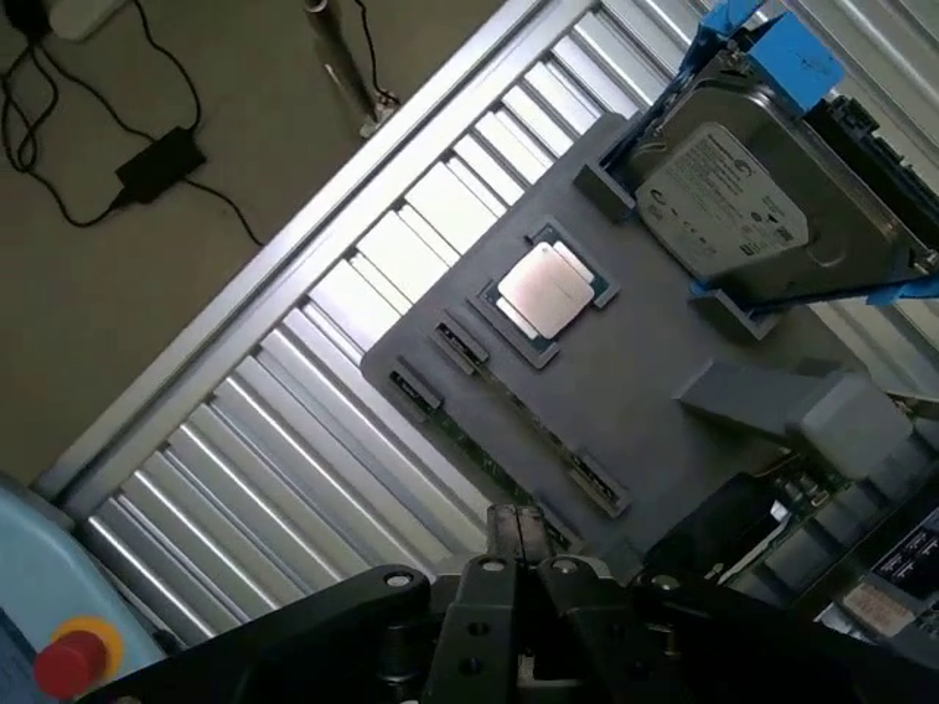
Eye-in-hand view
How far is the silver processor chip at pixel (547, 288) located from the grey holder block at pixel (647, 365), in m? No need to be exact. Just the number.
=> 0.07
What is the distance between the camera and the black power adapter at pixel (160, 163), in m? No need to be exact. Just the number.
=> 1.17
what is distance between the slatted worktop at pixel (294, 396) and the black power adapter at pixel (160, 163)
(in m) No need to be exact. Just the number.
=> 1.07
Can you tell whether the silver processor chip at pixel (547, 288) is broader than 0.038 m?
=> Yes.
